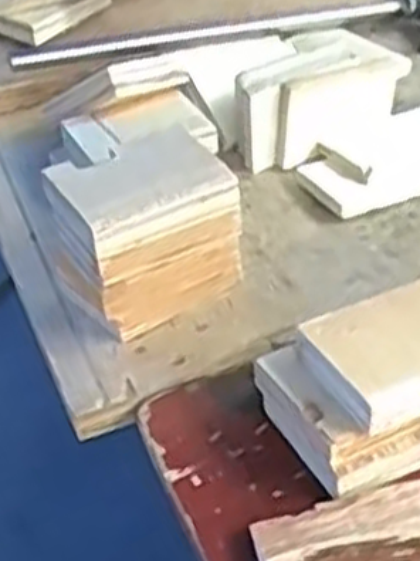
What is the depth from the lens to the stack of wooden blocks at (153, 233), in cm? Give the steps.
Edges: (54, 262), (241, 204)
Physical size across the line of sight ~ 11.6 cm
Apparent size = sqrt((241 - 54)**2 + (262 - 204)**2) = 196 px
Focal length ~ 1010 px
Depth = focal length * physical size / apparent size = 1010 * 11.6 / 196 = 59.8 cm
